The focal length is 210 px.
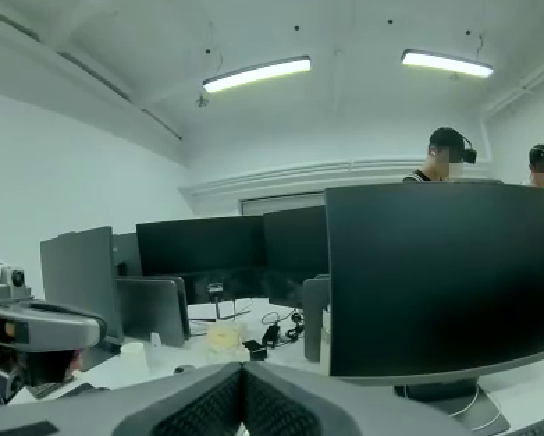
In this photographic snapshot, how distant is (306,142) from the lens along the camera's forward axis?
3.224 metres

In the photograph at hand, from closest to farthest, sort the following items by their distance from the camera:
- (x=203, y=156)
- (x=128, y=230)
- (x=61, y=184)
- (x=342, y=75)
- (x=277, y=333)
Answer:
(x=277, y=333) → (x=61, y=184) → (x=128, y=230) → (x=342, y=75) → (x=203, y=156)

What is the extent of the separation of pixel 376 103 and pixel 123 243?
12.516 feet

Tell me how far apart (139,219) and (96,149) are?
0.965 m

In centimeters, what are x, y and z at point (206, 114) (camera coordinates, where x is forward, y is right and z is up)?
(327.7, -104.4, 174.1)

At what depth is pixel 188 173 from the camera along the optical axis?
11.618ft

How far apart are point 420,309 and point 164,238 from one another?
2.727 ft

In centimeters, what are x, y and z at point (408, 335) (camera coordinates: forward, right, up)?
(26.5, 21.5, -17.0)

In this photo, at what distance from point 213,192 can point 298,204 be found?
4.727ft

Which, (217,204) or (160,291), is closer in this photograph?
(160,291)

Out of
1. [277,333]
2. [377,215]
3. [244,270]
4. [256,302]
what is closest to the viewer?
[377,215]

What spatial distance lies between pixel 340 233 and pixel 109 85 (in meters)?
3.314

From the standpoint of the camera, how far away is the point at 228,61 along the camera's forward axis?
7.952ft

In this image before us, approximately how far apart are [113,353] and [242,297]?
0.558 m

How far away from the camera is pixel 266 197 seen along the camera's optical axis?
357.7cm

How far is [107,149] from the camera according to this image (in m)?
1.992

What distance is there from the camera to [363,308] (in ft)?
0.953

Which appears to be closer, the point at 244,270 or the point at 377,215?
the point at 377,215

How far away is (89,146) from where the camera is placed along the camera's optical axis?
1.743m

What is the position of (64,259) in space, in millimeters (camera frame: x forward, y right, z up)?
(466, -648, -108)

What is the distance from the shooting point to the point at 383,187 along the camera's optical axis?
324mm

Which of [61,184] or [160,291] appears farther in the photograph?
[61,184]

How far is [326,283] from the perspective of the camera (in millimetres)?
516
